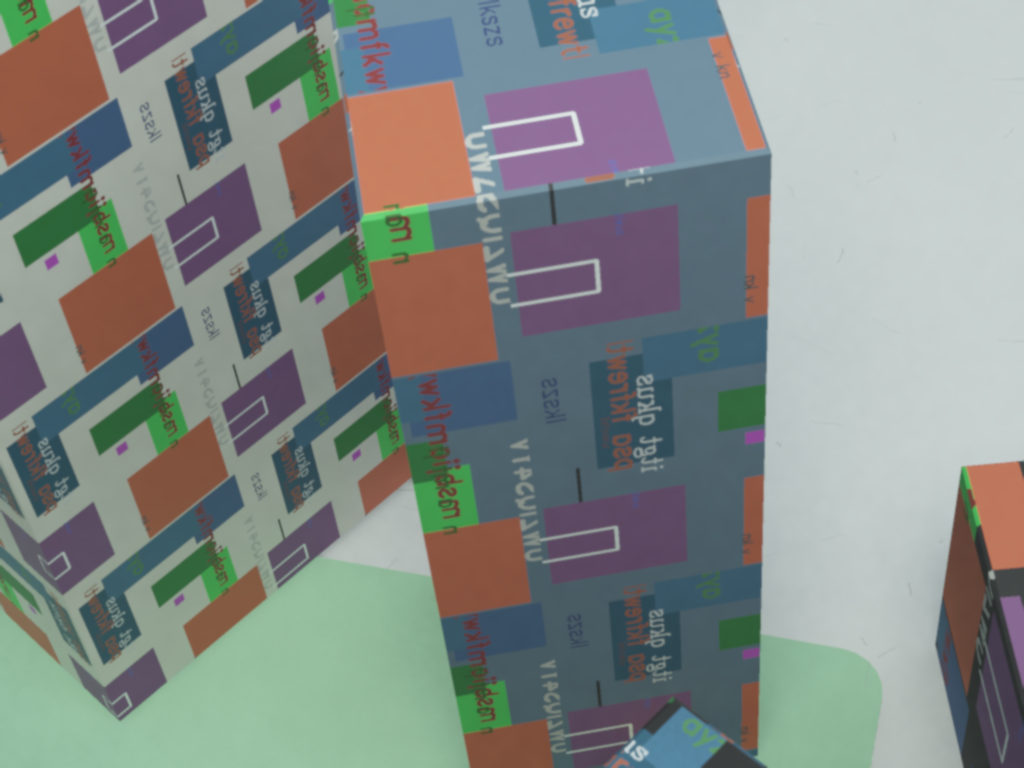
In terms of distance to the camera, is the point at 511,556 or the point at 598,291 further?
the point at 511,556

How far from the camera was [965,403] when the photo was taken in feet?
1.72

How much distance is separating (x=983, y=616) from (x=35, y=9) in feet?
0.75

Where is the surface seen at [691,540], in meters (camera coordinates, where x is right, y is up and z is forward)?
(0.036, -0.031, 0.388)

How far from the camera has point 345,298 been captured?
0.46m

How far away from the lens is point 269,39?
0.40 meters

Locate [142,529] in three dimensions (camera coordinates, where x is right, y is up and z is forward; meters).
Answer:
(-0.085, -0.033, 0.446)

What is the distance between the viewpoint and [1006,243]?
0.56 m

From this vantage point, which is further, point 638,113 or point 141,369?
point 141,369

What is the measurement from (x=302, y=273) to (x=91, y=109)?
8.4cm

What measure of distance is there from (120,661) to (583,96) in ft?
0.69

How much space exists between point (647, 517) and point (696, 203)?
0.274 feet

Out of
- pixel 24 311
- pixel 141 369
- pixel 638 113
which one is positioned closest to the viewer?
pixel 638 113

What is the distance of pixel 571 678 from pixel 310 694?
3.43 inches

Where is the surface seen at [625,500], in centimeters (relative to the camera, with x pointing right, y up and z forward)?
(2.2, -2.2, 37.5)

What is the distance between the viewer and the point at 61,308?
15.36 inches

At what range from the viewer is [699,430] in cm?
36.3

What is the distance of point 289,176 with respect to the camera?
0.42 meters

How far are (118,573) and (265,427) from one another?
48 millimetres

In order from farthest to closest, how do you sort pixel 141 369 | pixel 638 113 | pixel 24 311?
pixel 141 369 → pixel 24 311 → pixel 638 113

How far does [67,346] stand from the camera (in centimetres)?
39.7

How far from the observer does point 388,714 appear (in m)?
0.47

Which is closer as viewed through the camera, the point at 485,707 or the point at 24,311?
the point at 24,311
